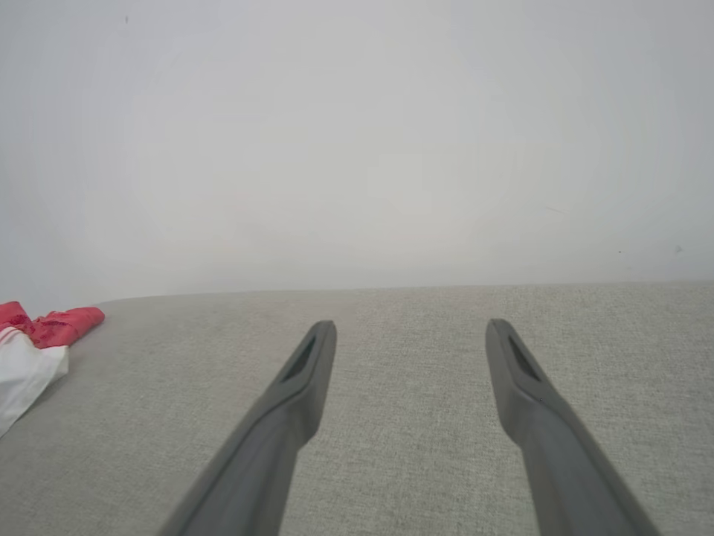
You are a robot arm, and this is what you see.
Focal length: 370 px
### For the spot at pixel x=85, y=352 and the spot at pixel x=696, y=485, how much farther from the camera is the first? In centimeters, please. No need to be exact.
28

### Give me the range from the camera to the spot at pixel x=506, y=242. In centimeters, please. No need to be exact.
48

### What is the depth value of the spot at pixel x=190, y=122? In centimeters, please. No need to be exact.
55

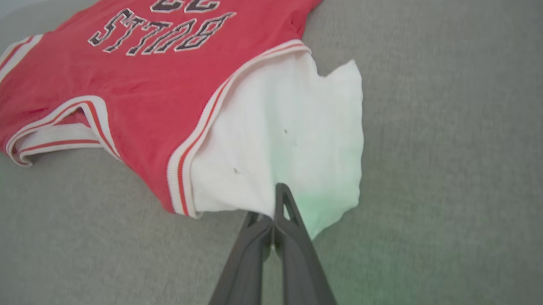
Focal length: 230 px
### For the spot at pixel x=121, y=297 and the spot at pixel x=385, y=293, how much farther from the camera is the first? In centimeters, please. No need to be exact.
2

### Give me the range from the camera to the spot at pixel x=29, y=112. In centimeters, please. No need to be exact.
23

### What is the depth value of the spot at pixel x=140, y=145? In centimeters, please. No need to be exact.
17

